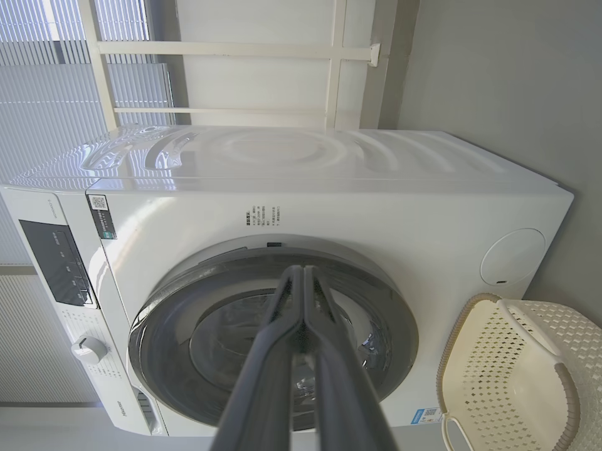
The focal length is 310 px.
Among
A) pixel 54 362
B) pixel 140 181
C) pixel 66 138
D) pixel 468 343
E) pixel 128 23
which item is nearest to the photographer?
pixel 140 181

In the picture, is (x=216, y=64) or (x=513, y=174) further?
(x=216, y=64)

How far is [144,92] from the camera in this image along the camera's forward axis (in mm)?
1078

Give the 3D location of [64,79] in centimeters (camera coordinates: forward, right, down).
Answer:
(104.0, -83.8, -52.0)

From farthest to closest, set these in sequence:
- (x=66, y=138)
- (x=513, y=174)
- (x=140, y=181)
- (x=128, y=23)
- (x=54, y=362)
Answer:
(x=54, y=362) > (x=66, y=138) > (x=128, y=23) > (x=513, y=174) > (x=140, y=181)

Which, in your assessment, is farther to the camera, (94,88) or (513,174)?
(94,88)

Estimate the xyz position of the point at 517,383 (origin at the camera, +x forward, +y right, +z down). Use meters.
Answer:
(0.544, 0.388, 0.283)

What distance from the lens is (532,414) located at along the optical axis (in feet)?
1.685

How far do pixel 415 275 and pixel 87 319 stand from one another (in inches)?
20.40

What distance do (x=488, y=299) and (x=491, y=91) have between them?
428mm

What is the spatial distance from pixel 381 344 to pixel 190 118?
1.011m

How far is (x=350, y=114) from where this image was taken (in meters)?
1.140

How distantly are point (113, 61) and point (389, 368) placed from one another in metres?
1.242

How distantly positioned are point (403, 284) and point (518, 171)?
0.249 meters

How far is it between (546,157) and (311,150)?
1.235 ft

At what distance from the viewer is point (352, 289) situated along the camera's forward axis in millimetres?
405

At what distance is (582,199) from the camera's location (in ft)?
1.403

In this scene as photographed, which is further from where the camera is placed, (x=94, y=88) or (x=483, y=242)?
(x=94, y=88)

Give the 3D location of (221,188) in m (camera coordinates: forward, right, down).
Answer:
(0.391, -0.101, -0.047)

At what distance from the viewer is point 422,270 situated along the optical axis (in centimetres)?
46.2

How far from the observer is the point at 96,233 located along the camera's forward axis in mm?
399

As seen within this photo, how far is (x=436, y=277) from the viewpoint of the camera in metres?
0.470

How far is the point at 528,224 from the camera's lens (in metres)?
0.432
